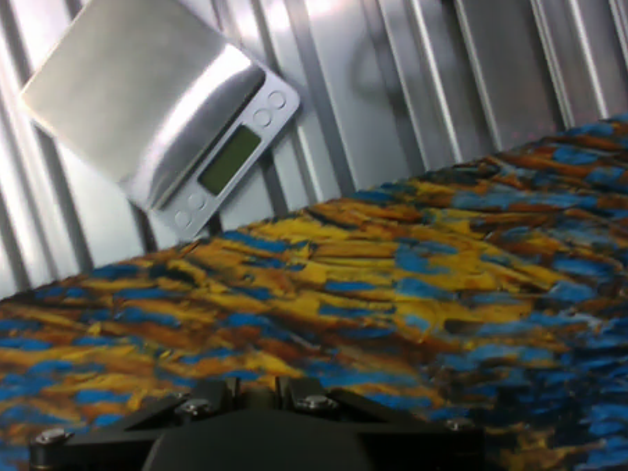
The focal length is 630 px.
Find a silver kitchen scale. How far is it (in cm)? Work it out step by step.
Position in the image: (147, 93)
Opposite edges: (68, 30), (247, 171)
Size in the image = √((247 − 68)² + (171 − 30)²) = 228 px
Real size ≈ 12.3 cm
Depth = focal length × real size / size in the image = 630 × 12.3 / 228 = 34.0 cm
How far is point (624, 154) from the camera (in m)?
0.336
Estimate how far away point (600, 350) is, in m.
0.344
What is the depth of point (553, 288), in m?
0.343
